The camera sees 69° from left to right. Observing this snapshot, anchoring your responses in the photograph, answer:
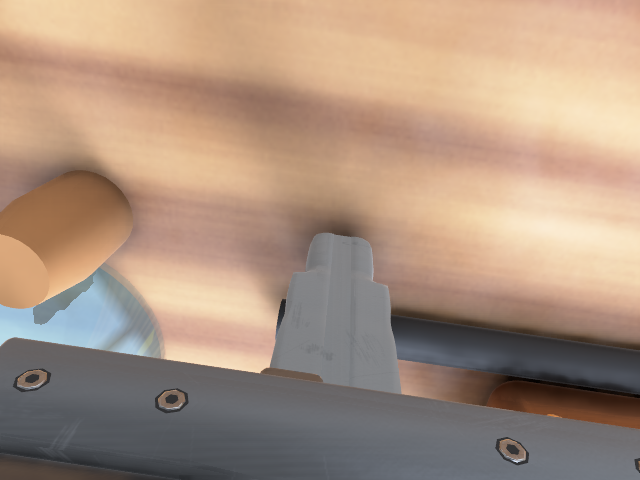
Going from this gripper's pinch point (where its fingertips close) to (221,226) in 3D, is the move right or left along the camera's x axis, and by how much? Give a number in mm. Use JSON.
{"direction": "left", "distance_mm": 42}

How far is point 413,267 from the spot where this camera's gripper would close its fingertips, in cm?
2.9

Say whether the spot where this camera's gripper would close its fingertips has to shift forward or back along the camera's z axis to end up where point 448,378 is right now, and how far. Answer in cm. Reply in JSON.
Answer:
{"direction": "forward", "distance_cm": 2.8}

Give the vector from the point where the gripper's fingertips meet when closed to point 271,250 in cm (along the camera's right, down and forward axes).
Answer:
(-2.4, -0.3, 0.9)

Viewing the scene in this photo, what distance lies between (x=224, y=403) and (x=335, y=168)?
0.335 feet

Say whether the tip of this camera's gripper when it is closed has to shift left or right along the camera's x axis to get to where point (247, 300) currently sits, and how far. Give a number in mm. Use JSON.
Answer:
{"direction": "left", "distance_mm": 35}

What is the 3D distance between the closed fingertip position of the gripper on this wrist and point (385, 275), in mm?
21

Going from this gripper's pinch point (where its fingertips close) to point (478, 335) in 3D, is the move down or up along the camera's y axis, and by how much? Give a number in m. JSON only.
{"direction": "down", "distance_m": 0.028}

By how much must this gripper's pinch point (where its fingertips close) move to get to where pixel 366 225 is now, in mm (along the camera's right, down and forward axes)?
(10, -12, 2)

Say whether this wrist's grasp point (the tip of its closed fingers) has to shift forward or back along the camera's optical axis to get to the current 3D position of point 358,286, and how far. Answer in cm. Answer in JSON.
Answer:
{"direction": "back", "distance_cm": 3.6}

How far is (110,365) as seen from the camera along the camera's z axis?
0.073 meters

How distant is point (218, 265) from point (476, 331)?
9.9 centimetres

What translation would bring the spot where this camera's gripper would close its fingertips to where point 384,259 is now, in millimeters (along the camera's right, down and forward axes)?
(17, 0, 7)

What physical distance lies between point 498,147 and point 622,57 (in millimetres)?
41

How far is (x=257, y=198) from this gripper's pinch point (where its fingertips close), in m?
0.036

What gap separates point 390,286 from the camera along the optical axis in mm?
175

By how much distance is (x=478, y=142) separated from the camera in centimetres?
15.0

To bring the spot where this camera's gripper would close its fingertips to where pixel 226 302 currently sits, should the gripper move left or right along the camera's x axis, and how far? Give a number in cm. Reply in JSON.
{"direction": "left", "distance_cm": 4.3}

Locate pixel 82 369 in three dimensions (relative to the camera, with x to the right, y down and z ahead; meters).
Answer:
(-0.037, 0.020, 0.072)

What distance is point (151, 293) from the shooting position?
7.27 inches
